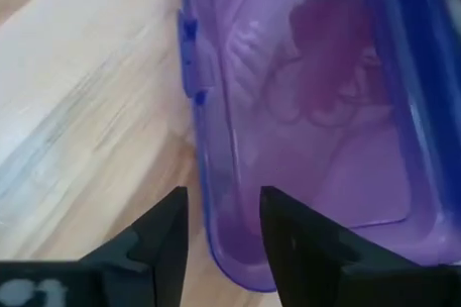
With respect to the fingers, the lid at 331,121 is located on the right.
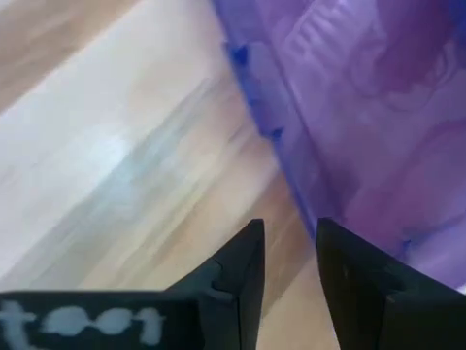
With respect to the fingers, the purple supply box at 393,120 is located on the right.
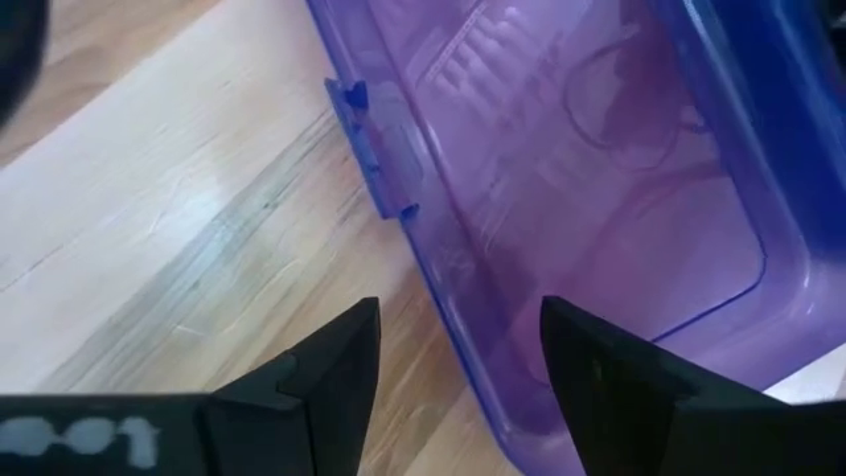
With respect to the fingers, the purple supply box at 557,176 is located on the right.
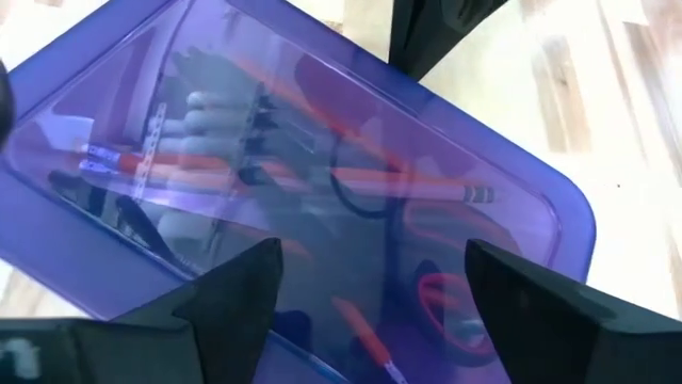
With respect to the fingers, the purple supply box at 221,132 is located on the left.
